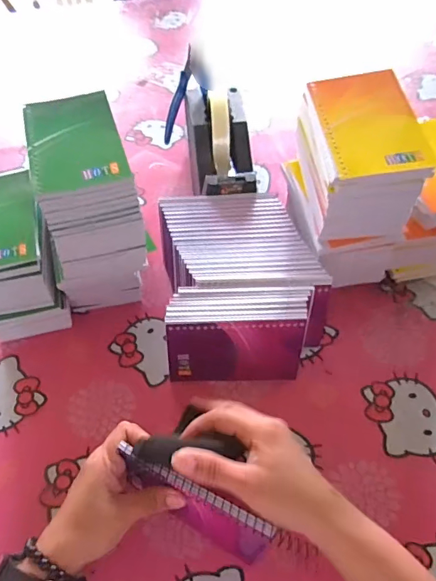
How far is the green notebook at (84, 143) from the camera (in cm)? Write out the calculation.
Edge pixels: (27, 154), (120, 137)
True size: about 8.3 cm
Apparent size = sqrt((120 - 27)^2 + (154 - 137)^2) = 95 px
Focal length: about 440 px
Distance from the camera = focal length * true size / apparent size = 440 * 8.3 / 95 = 38.4 cm
